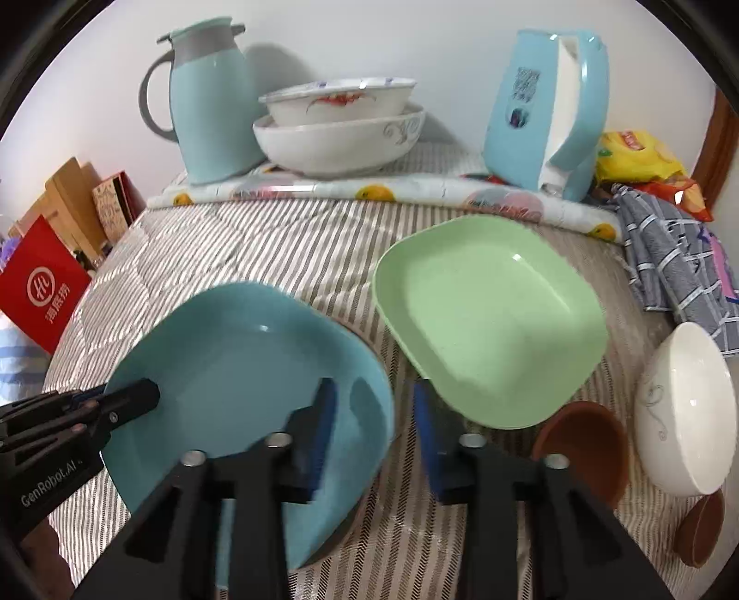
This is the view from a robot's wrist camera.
Which is further off, the green plate seen at (485, 319) or the spot at (462, 85)?
Answer:
the spot at (462, 85)
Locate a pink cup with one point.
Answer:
not in this picture
Let me know the depth of the blue plate seen at (240, 369).
Answer:
155 millimetres
